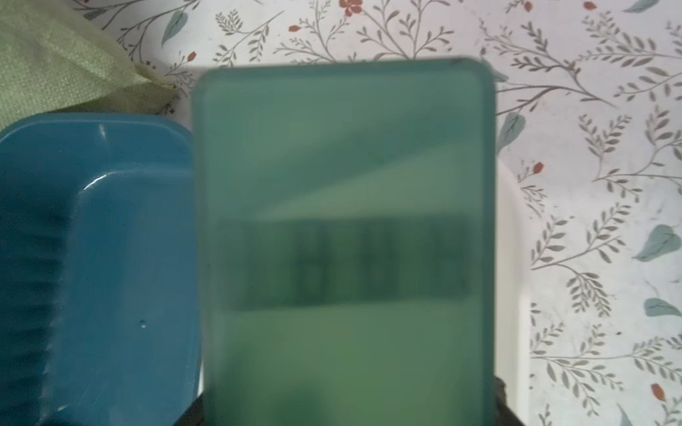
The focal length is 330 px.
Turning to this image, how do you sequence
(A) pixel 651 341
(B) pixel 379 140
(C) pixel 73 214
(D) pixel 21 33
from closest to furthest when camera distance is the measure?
(B) pixel 379 140 < (D) pixel 21 33 < (A) pixel 651 341 < (C) pixel 73 214

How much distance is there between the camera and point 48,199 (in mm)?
242

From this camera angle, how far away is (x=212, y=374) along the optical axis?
0.073 m

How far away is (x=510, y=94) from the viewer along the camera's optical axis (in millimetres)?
243

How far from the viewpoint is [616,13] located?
0.244 meters

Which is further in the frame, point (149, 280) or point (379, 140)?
point (149, 280)

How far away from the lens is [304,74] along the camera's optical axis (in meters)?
0.073

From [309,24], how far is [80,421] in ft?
1.077

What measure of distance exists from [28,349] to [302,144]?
0.283m

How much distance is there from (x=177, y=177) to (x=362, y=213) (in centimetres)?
23.1

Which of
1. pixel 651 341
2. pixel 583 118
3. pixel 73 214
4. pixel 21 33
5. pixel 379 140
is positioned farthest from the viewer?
pixel 73 214

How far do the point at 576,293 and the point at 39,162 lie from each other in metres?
0.375

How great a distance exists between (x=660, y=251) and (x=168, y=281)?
13.56 inches

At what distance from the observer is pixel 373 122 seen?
7.2 cm

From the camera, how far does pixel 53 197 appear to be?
0.245 metres

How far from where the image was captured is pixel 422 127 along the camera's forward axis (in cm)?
7.2

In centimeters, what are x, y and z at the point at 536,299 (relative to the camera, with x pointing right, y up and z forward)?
(13.3, -5.4, 21.8)

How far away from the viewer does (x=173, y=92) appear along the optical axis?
269 millimetres

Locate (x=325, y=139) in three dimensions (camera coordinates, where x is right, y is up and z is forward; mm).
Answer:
(-3, 15, 72)

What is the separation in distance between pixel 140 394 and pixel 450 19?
0.349 metres

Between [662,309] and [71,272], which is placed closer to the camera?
[662,309]

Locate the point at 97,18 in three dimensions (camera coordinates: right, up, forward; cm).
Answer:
(-21.4, 15.9, 29.8)

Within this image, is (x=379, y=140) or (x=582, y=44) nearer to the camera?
(x=379, y=140)
